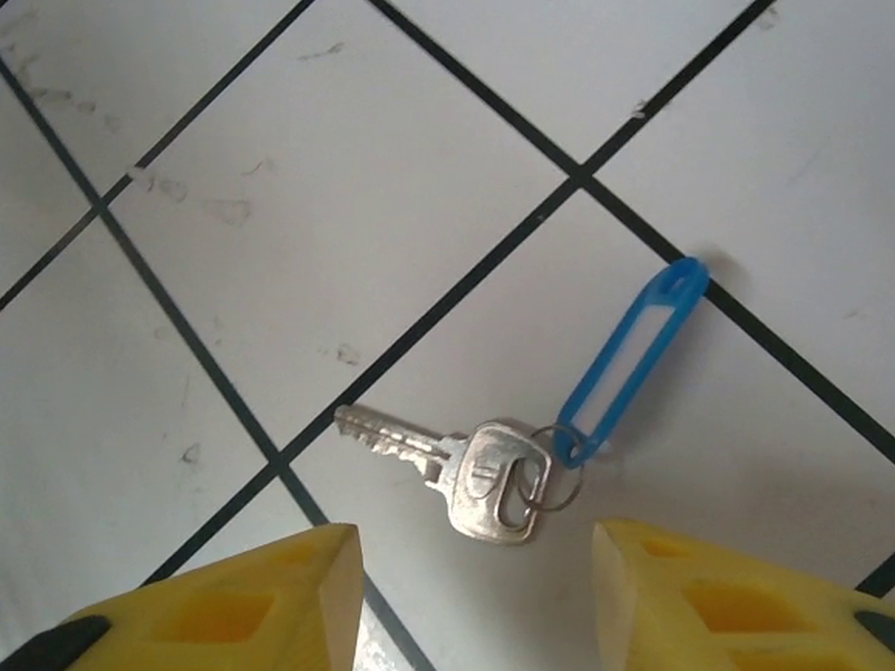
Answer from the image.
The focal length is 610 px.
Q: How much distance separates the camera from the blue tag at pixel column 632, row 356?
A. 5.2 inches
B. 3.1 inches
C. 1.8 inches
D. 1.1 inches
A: A
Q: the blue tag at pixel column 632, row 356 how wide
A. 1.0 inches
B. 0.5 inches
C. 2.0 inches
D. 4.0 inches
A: B
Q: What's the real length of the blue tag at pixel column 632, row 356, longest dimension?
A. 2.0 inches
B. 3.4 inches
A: A
